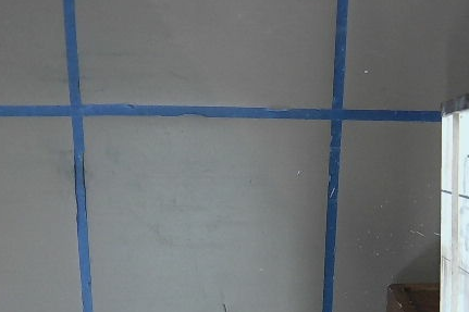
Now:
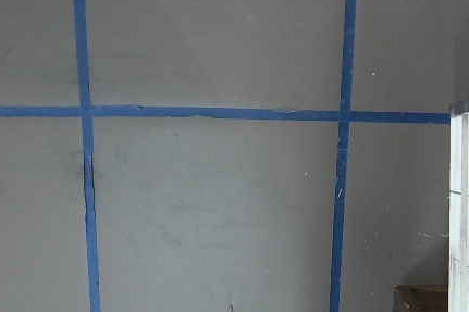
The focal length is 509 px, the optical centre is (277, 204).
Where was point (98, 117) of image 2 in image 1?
[89, 117]
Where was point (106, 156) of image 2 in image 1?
[97, 155]
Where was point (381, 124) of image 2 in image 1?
[373, 122]
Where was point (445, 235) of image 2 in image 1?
[438, 234]
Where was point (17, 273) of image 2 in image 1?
[9, 273]
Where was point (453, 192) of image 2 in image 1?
[444, 192]
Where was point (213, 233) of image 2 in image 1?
[206, 232]
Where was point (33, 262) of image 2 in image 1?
[24, 262]
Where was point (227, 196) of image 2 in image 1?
[220, 195]
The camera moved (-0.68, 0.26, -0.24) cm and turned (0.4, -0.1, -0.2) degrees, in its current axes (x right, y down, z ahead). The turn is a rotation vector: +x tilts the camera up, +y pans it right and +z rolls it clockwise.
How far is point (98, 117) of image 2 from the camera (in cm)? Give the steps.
Match in image 1: (89, 117)
Lens distortion: small
Corrected for the turn = (89, 117) rotated by (-0.4, 0.1, 0.2) degrees = (91, 120)
Shift in x = 91 - 98 = -7 px, too small to triangulate
Depth by eye ≈ 47.1 cm
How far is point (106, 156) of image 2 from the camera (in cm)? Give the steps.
Match in image 1: (97, 155)
Lens distortion: small
Corrected for the turn = (97, 155) rotated by (-0.4, 0.1, 0.2) degrees = (98, 158)
Shift in x = 98 - 106 = -8 px, too small to triangulate
Depth by eye ≈ 47.9 cm
